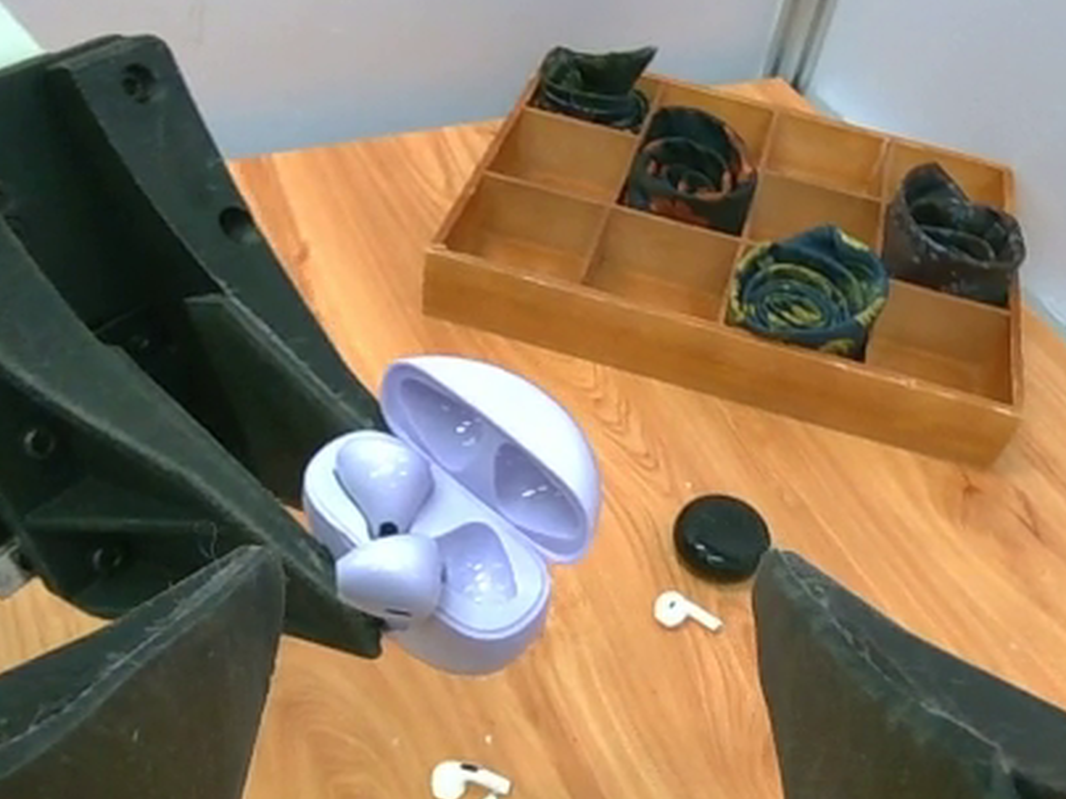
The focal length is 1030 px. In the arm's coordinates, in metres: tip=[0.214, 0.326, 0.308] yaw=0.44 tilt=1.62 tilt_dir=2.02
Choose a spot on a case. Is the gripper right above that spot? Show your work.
Case: pixel (510, 512)
Where the gripper would land: (499, 654)
Offset right in the picture ≈ 0.000 m
Offset up in the picture ≈ 0.023 m
Picture right, in the arm's axes = (cos(yaw), sin(yaw)) = (cos(0.44), sin(0.44)) = (0.905, 0.426)
Picture up, in the arm's axes = (-sin(yaw), cos(yaw)) = (-0.426, 0.905)
Move = offset right · picture right + offset up · picture up = 0.000 · (0.905, 0.426) + 0.023 · (-0.426, 0.905) = (-0.010, 0.021) m
Goal = tip + move = (0.214, 0.326) + (-0.010, 0.021) = (0.204, 0.347) m
Length of the move = √((-0.010)² + 0.021²) = 0.023 m
Lined up (within 0.02 m)? 0.023 ≥ 0.02, so no
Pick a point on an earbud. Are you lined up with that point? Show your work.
Earbud: pixel (383, 475)
Where the gripper would land: (499, 654)
Offset right in the picture ≈ -0.022 m
Offset up in the picture ≈ 0.025 m
Picture right, in the arm's axes = (cos(yaw), sin(yaw)) = (cos(0.44), sin(0.44)) = (0.905, 0.426)
Picture up, in the arm's axes = (-sin(yaw), cos(yaw)) = (-0.426, 0.905)
Move = offset right · picture right + offset up · picture up = -0.022 · (0.905, 0.426) + 0.025 · (-0.426, 0.905) = (-0.031, 0.013) m
Goal = tip + move = (0.214, 0.326) + (-0.031, 0.013) = (0.183, 0.339) m
Length of the move = √((-0.031)² + 0.013²) = 0.034 m
Lined up (within 0.02 m)? 0.034 ≥ 0.02, so no
